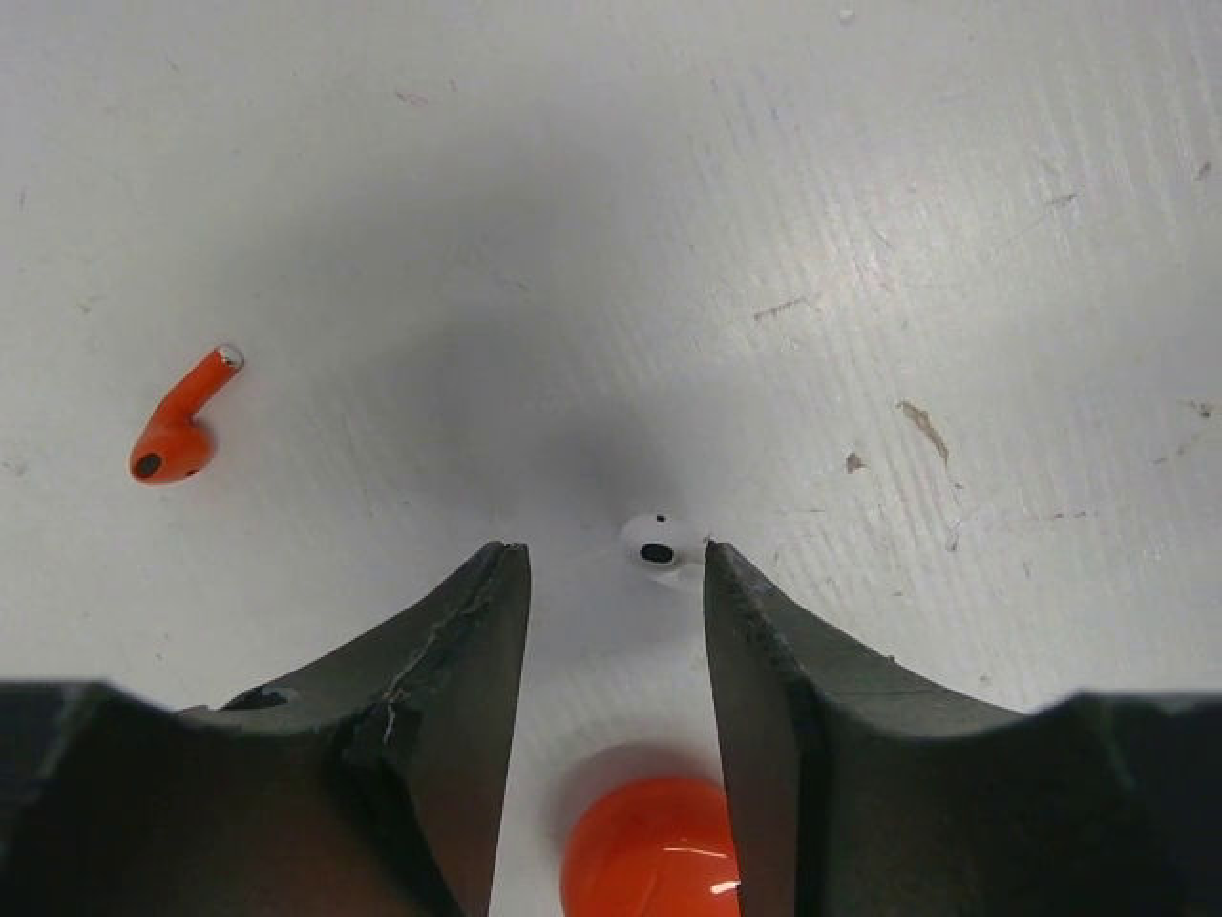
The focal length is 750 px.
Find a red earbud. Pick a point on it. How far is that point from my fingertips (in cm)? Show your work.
Where the fingertips would meet: at (612, 557), depth ≈ 14.9 cm
Red earbud: at (176, 447), depth ≈ 15.3 cm
Ahead = object depth - fingertip depth = 15.3 - 14.9 = 0.4 cm
Right of the fingertips ≈ -9.0 cm
Down from the fingertips ≈ -2.2 cm
Distance = √(ahead² + right² + down²) = √(0.4² + (-9.0)² + (-2.2)²) = 9.3 cm
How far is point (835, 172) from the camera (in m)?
0.146
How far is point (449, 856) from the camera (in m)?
0.085
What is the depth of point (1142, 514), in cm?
15.8
